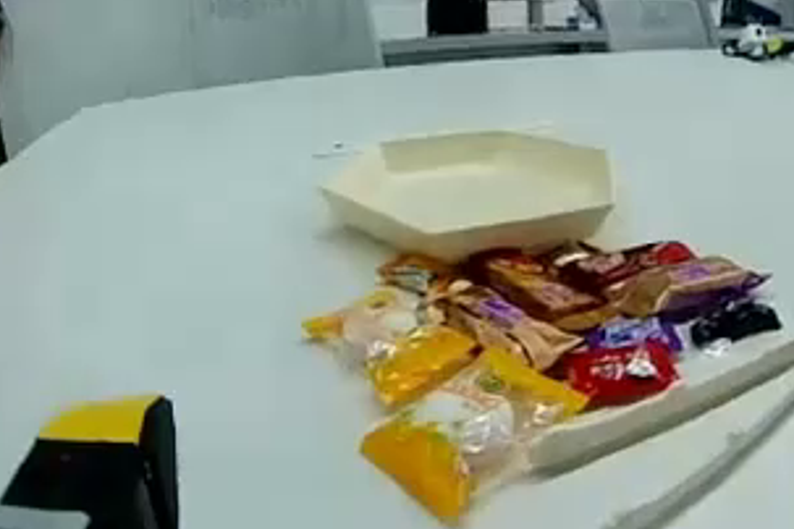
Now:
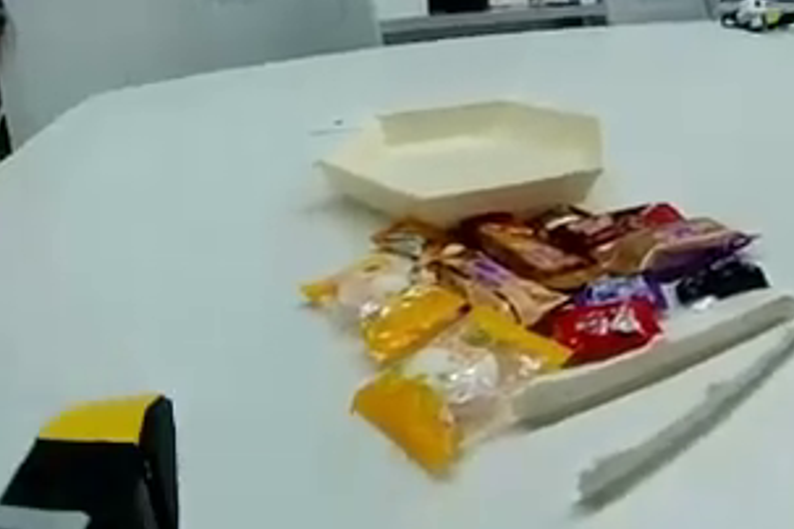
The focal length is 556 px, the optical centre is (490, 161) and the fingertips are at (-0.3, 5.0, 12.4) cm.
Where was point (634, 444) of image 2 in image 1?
[654, 496]
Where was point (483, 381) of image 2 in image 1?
[499, 429]
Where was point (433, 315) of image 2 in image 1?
[443, 357]
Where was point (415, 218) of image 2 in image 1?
[421, 251]
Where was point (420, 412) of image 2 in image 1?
[433, 461]
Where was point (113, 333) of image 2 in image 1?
[110, 347]
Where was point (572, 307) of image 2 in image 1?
[586, 350]
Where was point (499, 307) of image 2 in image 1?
[511, 349]
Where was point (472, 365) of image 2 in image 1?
[486, 412]
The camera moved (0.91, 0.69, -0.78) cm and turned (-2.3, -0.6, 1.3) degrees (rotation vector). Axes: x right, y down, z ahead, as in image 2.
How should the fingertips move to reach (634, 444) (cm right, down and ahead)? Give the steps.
Match in image 1: (654, 496)
Lens distortion: too large to triangulate
Depth: about 16.2 cm
Right of the camera: about 4.7 cm
Down from the camera: about 9.3 cm
From the fingertips = (right, down, depth) - fingertips = (4.7, 9.3, 16.2) - (-0.3, 5.0, 12.4) = (5.0, 4.3, 3.8) cm
Would the fingertips close on that exact spot? no
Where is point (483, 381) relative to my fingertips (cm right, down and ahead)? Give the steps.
Match in image 1: (499, 429)
Lens distortion: significant, but it mostly cancels in the depth
With the camera's turn undone = (499, 429) rotated by (2.3, 0.6, -1.3) degrees = (510, 402)
Parallax in x = 510 - 483 = 27 px
Pixels from centre = 510 - 490 = 20 px
Depth = (focal length * move right - pixels from centre * move ahead) / parallax = (556 * 0.91 - 20 * (-0.78)) / 27 = (505.96 - (-15.6)) / 27 = 521.56 / 27 = 19.3 cm
Right of the camera: about -0.3 cm
Down from the camera: about 8.1 cm
From the fingertips = (right, down, depth) - fingertips = (-0.3, 8.1, 19.3) - (-0.3, 5.0, 12.4) = (0.0, 3.1, 6.9) cm
Would the fingertips close on that exact spot? no
